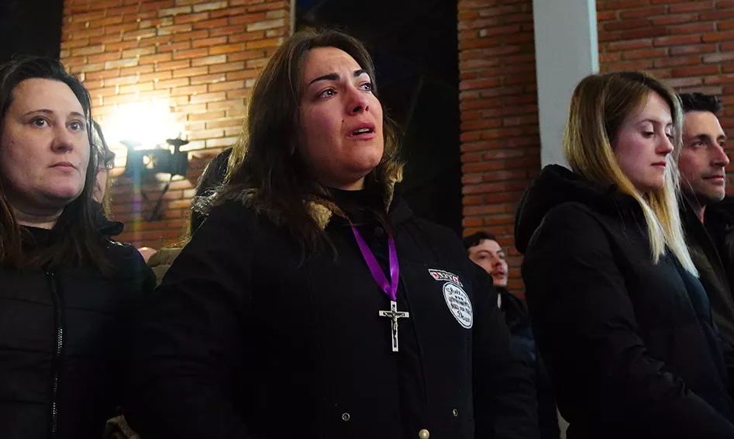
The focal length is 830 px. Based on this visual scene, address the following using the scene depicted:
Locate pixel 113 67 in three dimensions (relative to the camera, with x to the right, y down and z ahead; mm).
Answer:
(-2041, -1226, 6645)

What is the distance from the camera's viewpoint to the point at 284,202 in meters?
1.73

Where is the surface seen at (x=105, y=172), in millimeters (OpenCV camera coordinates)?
(-792, -142, 2494)

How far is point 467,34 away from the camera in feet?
19.5

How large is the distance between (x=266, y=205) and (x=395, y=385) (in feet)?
1.51

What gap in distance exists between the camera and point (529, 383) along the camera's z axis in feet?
6.38

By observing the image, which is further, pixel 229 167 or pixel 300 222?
pixel 229 167

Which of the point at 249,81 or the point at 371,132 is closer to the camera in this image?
the point at 371,132

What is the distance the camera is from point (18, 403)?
1.62 m

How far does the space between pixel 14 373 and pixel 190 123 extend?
490cm

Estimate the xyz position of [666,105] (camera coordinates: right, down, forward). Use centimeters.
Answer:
(85, -32, 235)

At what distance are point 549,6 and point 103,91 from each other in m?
3.52

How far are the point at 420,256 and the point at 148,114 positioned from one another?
5.09m

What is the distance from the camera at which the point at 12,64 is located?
1926 mm

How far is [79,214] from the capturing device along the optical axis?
1.91 metres

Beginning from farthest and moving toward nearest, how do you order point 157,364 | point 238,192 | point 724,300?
point 724,300 → point 238,192 → point 157,364

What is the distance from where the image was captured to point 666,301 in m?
2.01

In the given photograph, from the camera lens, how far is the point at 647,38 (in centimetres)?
557

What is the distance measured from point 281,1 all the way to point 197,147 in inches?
51.4

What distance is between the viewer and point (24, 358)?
5.41 feet

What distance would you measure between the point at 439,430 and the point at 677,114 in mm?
1304

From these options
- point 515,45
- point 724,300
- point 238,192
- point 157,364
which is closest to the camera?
point 157,364

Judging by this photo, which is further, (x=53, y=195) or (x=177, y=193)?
(x=177, y=193)
